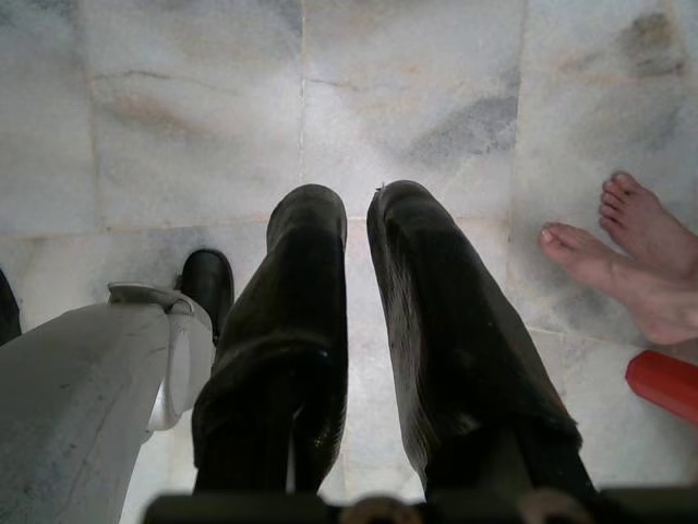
Query: How much depth separates the spot at pixel <256, 33> from the spot at pixel <605, 234> (mm)? No need to be exact. Digits only.
Result: 111
Query: Estimate depth: the spot at pixel <385, 193>. Answer in mm. No need to be exact. Digits only.
Result: 104
Query: Kindly provide the distance between the spot at pixel <385, 193> and the spot at pixel <356, 170>. Answer in mm. No need to be exact. Digits only.
Result: 551
Query: Tell me how far into the scene the spot at pixel <515, 123> sits, measured from the camera. Answer in mm. No need to be exact. Digits only.
Result: 667
Query: what is distance between the spot at pixel <130, 182> and the spot at pixel <515, 123>
Answer in mm. No need to be exact. Digits only.
Result: 573
Query: What's the camera's distance to the spot at pixel <130, 182> (mm)? No need to be exact. Digits only.
Result: 604
Query: What depth does the camera see the spot at pixel <356, 170> at (mm)? No need to be exact. Digits only.
Result: 644
